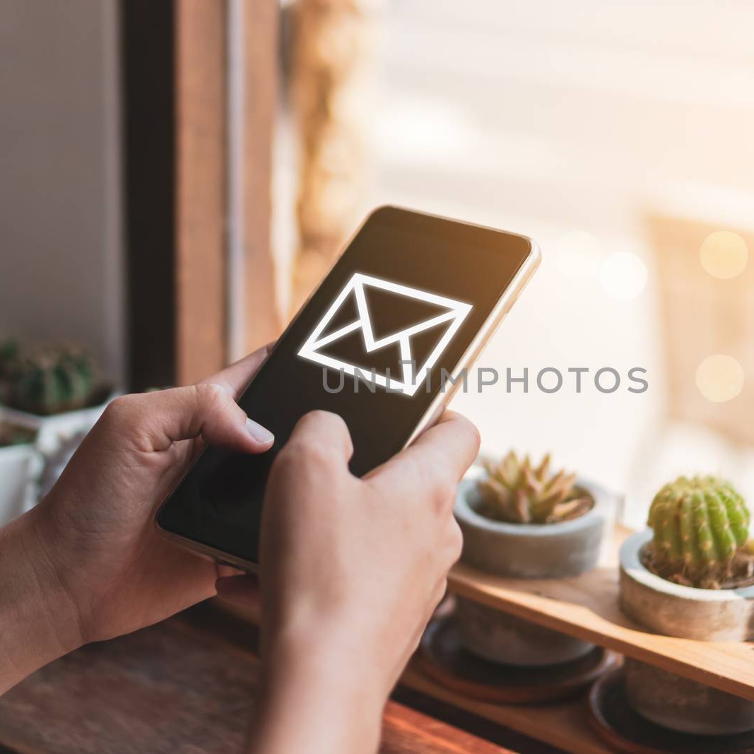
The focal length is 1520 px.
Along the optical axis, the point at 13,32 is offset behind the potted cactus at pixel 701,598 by 26.0 cm.
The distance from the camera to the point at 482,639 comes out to 74.0 cm.
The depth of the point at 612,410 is 85.9 cm.
